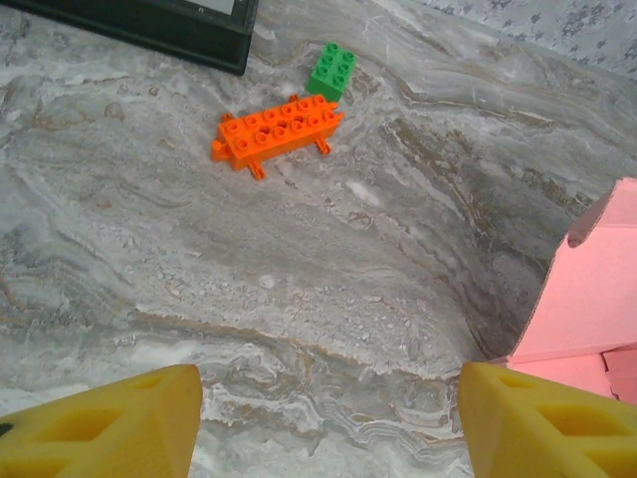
### Find how much deeper point (423, 137) is than point (180, 165) in this image.
A: 52mm B: 160mm C: 92mm
C: 92mm

### Point (524, 216) is how far from the camera?
A: 388mm B: 218mm
A: 388mm

### Between point (130, 172) and point (569, 60), how much farther out is the latter?
A: 409mm B: 246mm
B: 246mm

